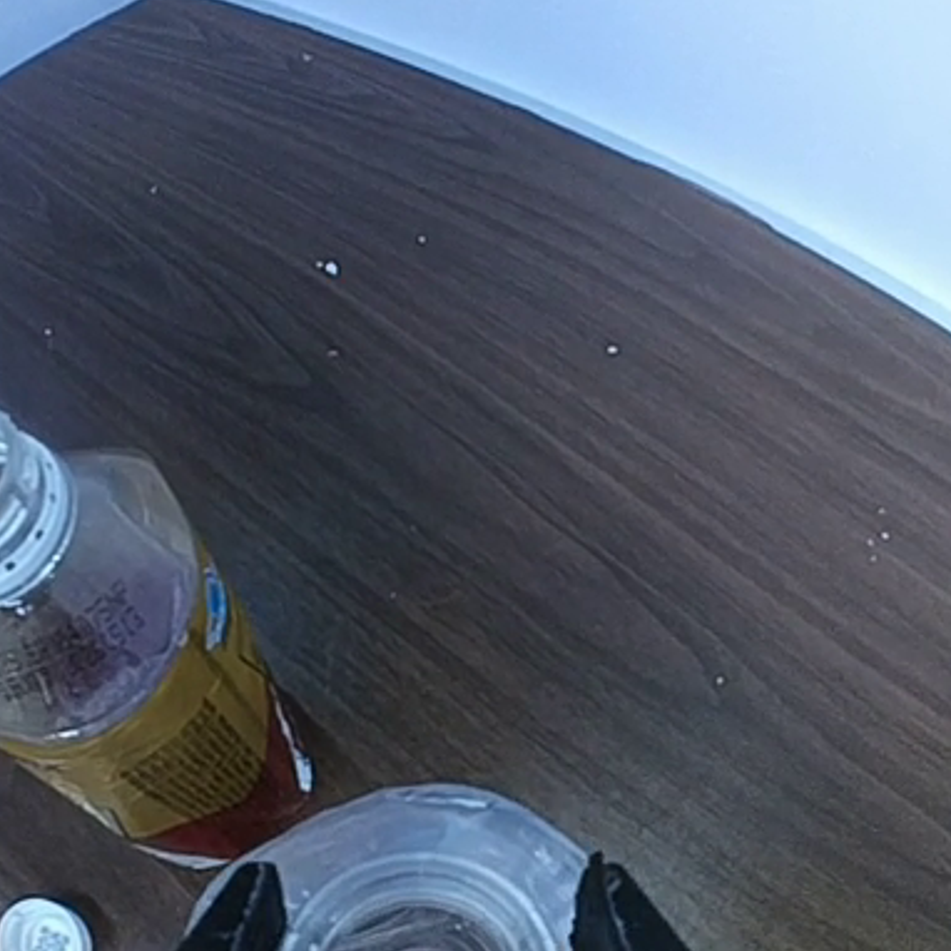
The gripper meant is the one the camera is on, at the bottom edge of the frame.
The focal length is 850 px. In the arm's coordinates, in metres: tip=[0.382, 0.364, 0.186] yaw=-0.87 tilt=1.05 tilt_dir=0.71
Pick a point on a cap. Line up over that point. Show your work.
Cap: pixel (43, 942)
Where the gripper would land: (434, 919)
Error right in the image ~ -0.129 m
Error up in the image ~ -0.002 m
Image right, in the arm's axes = (cos(yaw), sin(yaw)) = (cos(-0.87), sin(-0.87)) = (0.645, -0.764)
Image up, in the arm's axes = (-sin(yaw), cos(yaw)) = (0.764, 0.645)
Move = error right * image right + error up * image up = -0.129 * (0.645, -0.764) + (-0.002) * (0.764, 0.645) = (-0.085, 0.097) m
Target = tip + move = (0.382, 0.364) + (-0.085, 0.097) = (0.297, 0.461) m
Length of the move = sqrt((-0.085)**2 + 0.097**2) = 0.129 m
Already lined up (within 0.02 m)? 0.129 >= 0.02, so no
